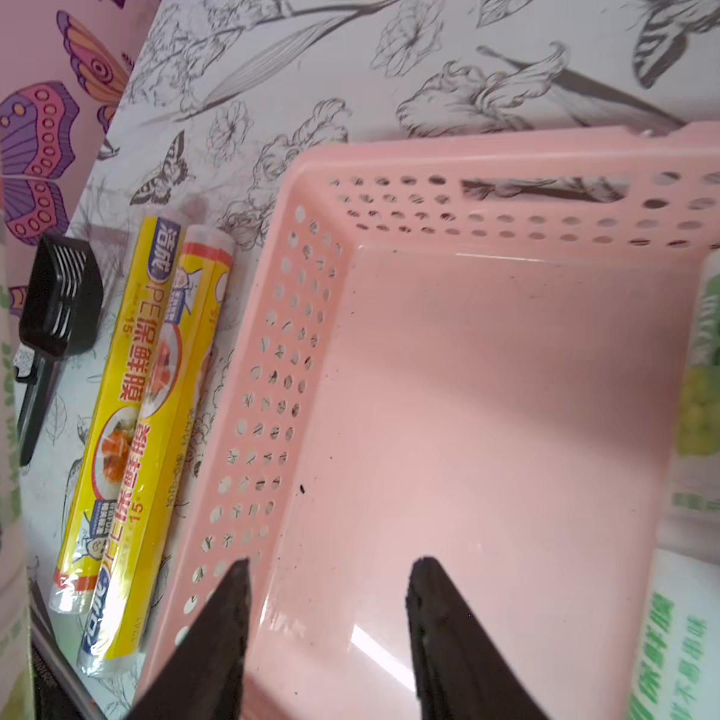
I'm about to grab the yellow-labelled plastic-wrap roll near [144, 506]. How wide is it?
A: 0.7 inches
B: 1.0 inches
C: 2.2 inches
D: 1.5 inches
D
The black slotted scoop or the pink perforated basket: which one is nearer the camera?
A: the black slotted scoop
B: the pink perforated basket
B
